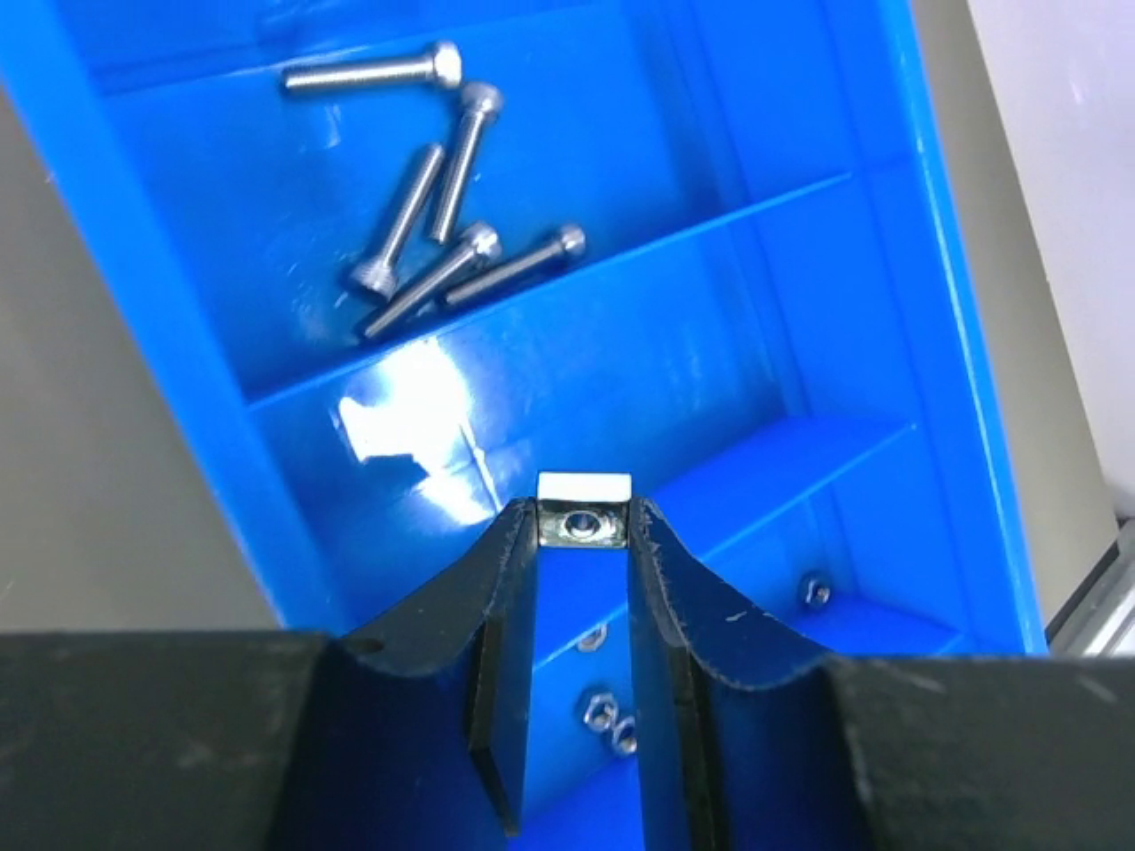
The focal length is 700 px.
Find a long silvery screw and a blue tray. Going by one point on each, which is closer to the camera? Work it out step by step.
Long silvery screw: at (479, 247), depth ≈ 20.1 cm
Blue tray: at (763, 346), depth ≈ 26.3 cm
Compare the depths: 20.1 < 26.3
Closer to the camera: long silvery screw
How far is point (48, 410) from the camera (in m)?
0.168
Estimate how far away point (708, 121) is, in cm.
24.1
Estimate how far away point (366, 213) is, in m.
0.197
